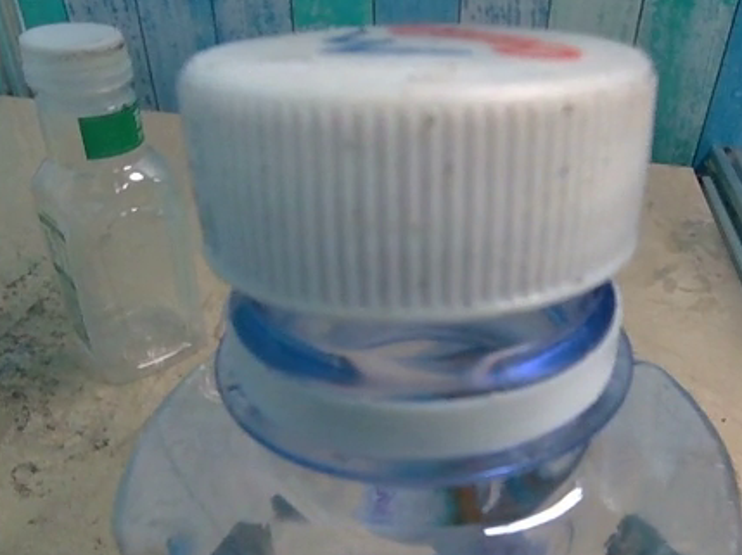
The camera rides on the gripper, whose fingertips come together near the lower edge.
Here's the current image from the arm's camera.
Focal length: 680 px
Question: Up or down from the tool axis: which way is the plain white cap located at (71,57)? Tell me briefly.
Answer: The gripper should go up.

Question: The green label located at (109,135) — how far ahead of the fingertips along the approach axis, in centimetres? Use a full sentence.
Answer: The forward offset of the green label located at (109,135) from the gripper's fingertips along the gripper's pointing direction is 21.6 centimetres.

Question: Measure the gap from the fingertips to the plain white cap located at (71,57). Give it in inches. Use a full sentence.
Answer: From the end effector fingertips to the plain white cap located at (71,57) it is 10.1 inches.

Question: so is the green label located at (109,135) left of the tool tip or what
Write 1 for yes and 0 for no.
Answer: 1

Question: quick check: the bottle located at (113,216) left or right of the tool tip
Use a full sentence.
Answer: To bring the tool in line with the bottle located at (113,216), nudge it left.

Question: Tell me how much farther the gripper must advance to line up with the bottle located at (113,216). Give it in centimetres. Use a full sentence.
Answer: The bottle located at (113,216) lies ahead of the gripper tips, along the gripper axis, by 21.3 centimetres.

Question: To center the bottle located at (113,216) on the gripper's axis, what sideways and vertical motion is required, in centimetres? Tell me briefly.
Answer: Move the gripper 14.4 centimetres left and 2.6 centimetres down.

